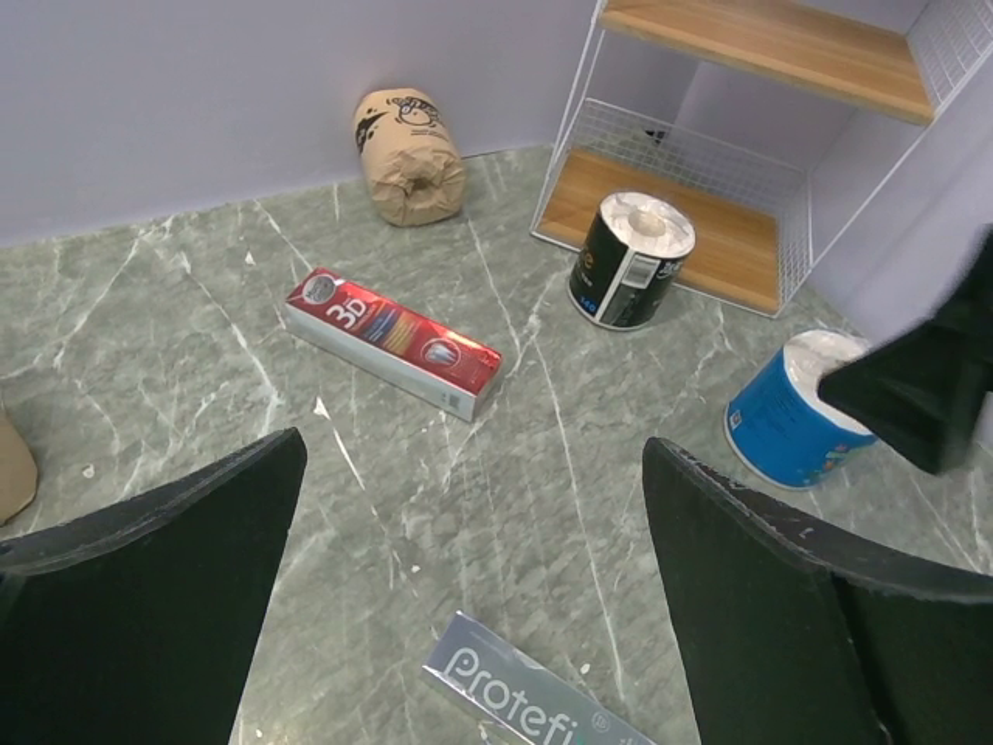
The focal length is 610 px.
Seen from the camera, is the motion right or left when the hand shifts sideways from where the blue roll at (787, 435) is to where the tan roll at (411, 163) is?
left
If detections are sorted by top-left-origin y in descending order, which comes first, the tan roll at (411, 163) or the blue roll at (787, 435)?
the blue roll
To drag a selection box from the center of the blue roll at (787, 435) to the center of the tan roll at (411, 163) in top-origin pixel coordinates, would the y displacement be positive or negative?
negative
If the tan roll at (411, 163) and the blue roll at (787, 435) swapped places, which way would the blue roll at (787, 435) have to move across the image, left or right?
left
